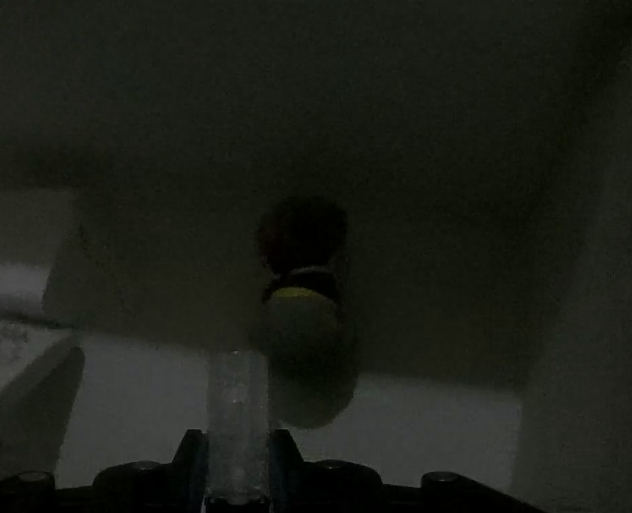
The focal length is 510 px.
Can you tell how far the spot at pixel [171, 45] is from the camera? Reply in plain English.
Along the camera's viewing axis, the spot at pixel [171, 45] is 14.0 cm out.
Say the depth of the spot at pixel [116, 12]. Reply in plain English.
The distance between the lens and the spot at pixel [116, 12] is 12.7 cm.
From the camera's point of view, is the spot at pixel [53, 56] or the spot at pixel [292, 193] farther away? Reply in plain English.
Between the spot at pixel [53, 56] and the spot at pixel [292, 193], the one that lies farther from the camera is the spot at pixel [292, 193].
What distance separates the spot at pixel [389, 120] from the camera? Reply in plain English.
The z-distance from the camera to the spot at pixel [389, 120] is 16.1 cm.
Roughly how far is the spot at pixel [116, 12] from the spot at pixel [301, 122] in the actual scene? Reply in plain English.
The Euclidean distance from the spot at pixel [116, 12] to the spot at pixel [301, 122] measures 7.0 cm.
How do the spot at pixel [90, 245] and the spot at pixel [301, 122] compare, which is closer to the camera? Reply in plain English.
Depth-wise, of the spot at pixel [90, 245] and the spot at pixel [301, 122], the nearer is the spot at pixel [301, 122].
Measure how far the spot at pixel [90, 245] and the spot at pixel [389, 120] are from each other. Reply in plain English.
A string stretched from the spot at pixel [90, 245] to the spot at pixel [389, 120] would measure 12.9 cm.
